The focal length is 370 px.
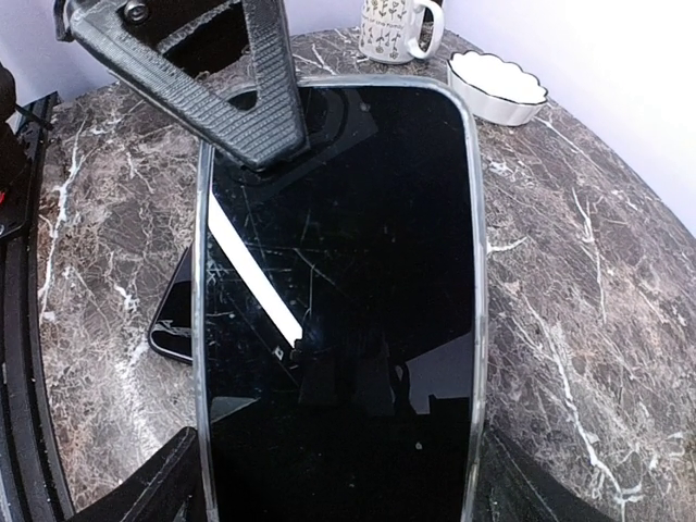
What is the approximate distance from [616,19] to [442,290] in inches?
22.73

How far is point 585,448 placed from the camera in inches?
8.04

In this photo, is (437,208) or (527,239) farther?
(527,239)

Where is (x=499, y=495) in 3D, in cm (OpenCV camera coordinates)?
(4.1, 5.8, 7.5)

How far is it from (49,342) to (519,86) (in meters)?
0.600

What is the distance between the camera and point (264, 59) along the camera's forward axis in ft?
0.284

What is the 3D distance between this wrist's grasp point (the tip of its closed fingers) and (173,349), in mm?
166

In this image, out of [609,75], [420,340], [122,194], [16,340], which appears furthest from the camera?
[609,75]

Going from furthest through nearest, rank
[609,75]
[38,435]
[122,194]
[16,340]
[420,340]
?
[609,75] → [122,194] → [16,340] → [38,435] → [420,340]

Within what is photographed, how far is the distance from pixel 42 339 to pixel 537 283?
0.403m

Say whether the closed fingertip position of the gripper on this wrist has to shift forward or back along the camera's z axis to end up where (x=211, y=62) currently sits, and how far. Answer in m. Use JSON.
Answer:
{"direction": "forward", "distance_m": 0.019}

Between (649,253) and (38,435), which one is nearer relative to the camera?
(38,435)

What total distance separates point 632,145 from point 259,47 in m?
0.580

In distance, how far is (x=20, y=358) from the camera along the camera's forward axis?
0.208 metres

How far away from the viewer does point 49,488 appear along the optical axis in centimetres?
16.3

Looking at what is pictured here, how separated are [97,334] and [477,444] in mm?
257

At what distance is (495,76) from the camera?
1.487 feet

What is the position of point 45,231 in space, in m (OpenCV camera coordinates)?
(-0.278, -0.029, 0.278)

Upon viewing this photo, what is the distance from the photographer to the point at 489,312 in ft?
0.868

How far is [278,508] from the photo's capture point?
0.083 meters

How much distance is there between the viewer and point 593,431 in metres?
0.211

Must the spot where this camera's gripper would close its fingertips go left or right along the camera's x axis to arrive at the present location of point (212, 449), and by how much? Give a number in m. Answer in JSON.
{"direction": "left", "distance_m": 0.034}

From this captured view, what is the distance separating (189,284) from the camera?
248mm

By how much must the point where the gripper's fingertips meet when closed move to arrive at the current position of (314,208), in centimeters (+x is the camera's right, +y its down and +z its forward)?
(-0.6, -6.6, 0.2)

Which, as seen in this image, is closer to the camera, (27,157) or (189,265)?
(189,265)

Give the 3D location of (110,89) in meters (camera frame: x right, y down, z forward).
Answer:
(-0.324, -0.245, 0.423)
